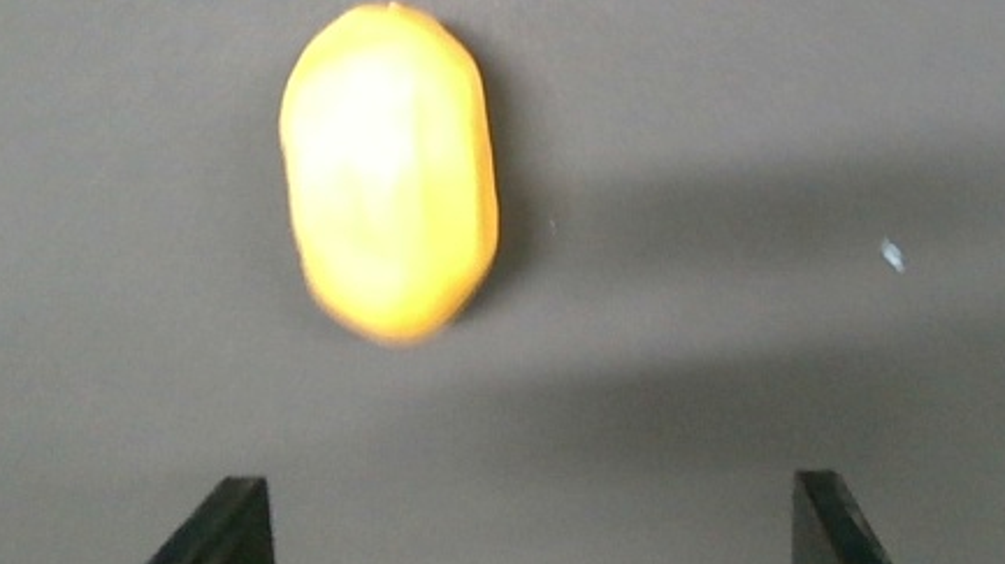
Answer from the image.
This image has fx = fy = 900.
For my lab report, what is the width of the potato? 5.5 centimetres
How long is the potato from one end to the other? 9.5 centimetres
Distance of the potato from the lens? 23.3 centimetres
